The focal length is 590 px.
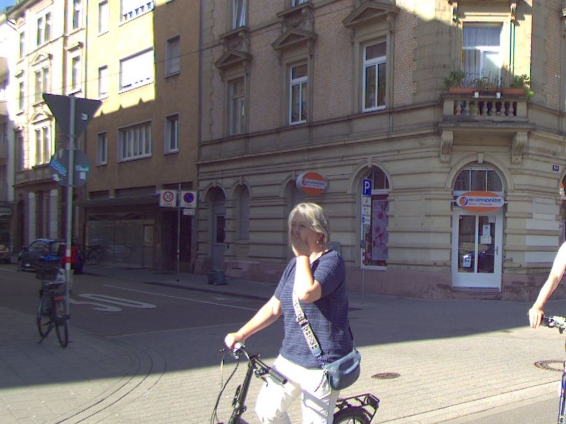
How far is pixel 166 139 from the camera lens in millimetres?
27178

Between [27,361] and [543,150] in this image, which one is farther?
[543,150]

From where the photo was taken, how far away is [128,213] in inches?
1355

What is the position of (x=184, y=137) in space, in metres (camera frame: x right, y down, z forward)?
(-3.95, -2.98, 25.84)

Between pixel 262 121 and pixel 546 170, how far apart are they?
10.4 m

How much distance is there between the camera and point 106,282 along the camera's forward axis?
22230 millimetres

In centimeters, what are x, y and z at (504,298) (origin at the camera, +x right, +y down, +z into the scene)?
(595, 223, 1508)

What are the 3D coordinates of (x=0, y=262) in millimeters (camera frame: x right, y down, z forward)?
(-14710, 2672, 34183)

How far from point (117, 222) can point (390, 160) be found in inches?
679

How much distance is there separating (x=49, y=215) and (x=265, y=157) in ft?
64.5

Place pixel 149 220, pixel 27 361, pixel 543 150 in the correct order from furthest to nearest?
pixel 149 220, pixel 543 150, pixel 27 361

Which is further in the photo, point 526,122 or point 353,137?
point 353,137

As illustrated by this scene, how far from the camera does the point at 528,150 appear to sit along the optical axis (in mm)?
15346

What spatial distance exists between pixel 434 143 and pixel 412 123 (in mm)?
1056

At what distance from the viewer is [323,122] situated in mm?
19411

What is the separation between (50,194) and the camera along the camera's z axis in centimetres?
3652

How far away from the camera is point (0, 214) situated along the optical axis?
161 ft

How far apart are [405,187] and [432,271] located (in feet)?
8.15

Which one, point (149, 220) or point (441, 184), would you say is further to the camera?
point (149, 220)

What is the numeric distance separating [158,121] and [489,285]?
17236 mm

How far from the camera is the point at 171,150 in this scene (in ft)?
88.8

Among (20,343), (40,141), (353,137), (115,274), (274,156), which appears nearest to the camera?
(20,343)

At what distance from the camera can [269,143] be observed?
21.5 m
